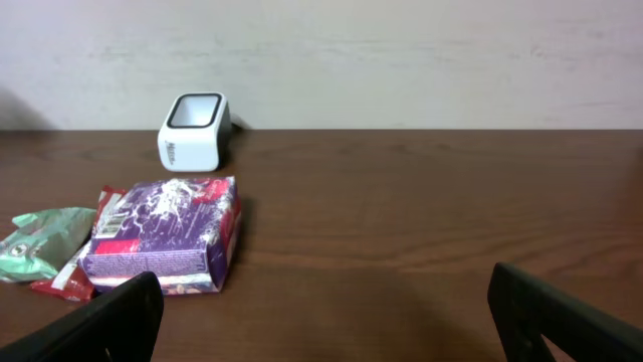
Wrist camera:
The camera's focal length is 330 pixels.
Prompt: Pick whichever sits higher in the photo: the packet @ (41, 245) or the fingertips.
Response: the packet @ (41, 245)

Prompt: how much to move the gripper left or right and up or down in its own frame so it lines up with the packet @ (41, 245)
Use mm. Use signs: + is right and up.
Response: [-257, -109]

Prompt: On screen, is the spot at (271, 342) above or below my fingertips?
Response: below

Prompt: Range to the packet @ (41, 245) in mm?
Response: 299

